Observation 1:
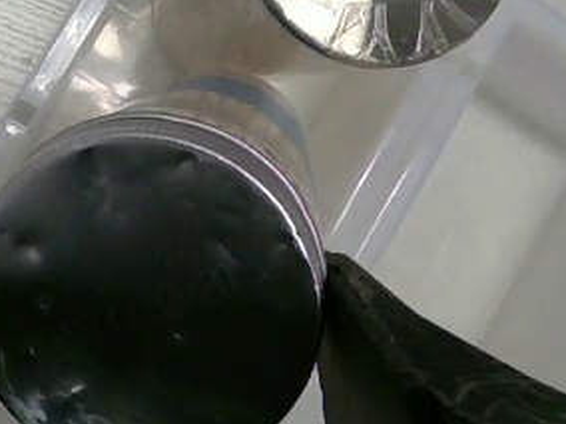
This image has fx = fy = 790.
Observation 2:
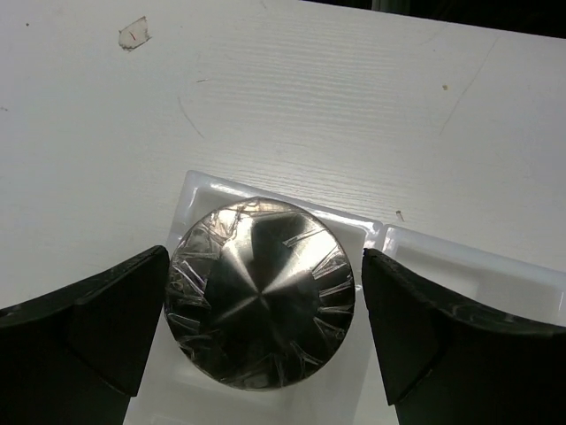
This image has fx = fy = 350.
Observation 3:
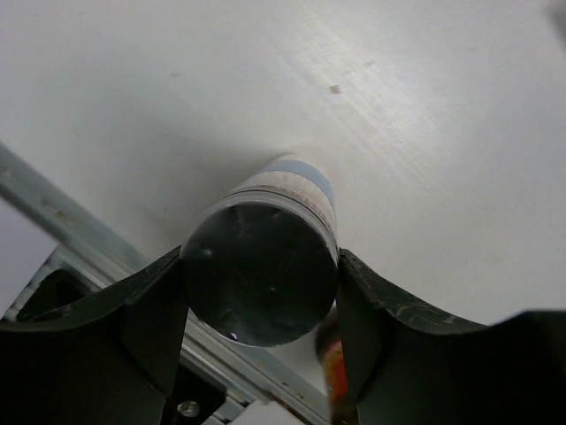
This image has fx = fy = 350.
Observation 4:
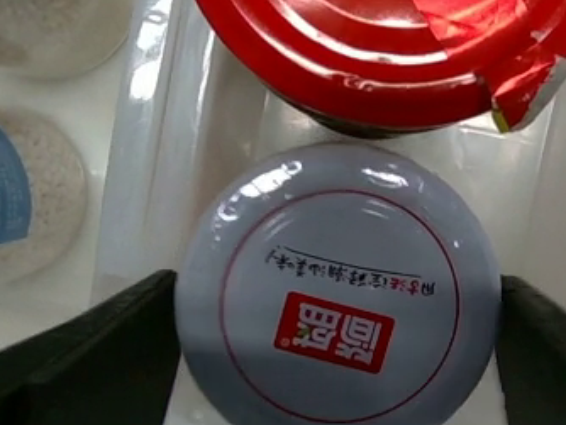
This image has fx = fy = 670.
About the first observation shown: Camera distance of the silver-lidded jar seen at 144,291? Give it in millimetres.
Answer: 120
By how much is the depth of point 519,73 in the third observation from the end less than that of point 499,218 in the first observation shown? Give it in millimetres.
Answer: 81
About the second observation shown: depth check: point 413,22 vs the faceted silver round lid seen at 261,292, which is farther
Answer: point 413,22
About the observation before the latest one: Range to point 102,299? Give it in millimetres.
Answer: 88
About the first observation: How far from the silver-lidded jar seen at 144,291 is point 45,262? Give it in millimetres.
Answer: 16
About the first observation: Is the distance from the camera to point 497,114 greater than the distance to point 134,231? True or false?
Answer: true
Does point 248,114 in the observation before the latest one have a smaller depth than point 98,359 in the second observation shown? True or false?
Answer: false
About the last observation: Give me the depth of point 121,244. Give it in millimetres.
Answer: 160
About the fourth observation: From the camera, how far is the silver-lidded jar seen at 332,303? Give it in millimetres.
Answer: 134
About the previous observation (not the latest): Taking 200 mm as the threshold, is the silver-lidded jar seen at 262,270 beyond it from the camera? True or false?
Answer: false
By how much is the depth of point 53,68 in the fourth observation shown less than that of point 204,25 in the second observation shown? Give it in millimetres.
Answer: 69
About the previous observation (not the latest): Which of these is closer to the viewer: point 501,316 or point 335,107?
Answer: point 335,107
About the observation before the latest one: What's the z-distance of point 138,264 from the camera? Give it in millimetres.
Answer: 301
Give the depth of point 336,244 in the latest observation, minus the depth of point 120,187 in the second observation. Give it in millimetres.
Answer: -147
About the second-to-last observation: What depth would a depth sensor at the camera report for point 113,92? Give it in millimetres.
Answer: 261
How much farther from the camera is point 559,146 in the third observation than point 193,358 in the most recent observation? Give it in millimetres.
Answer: 132
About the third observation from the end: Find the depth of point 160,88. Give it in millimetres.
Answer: 285
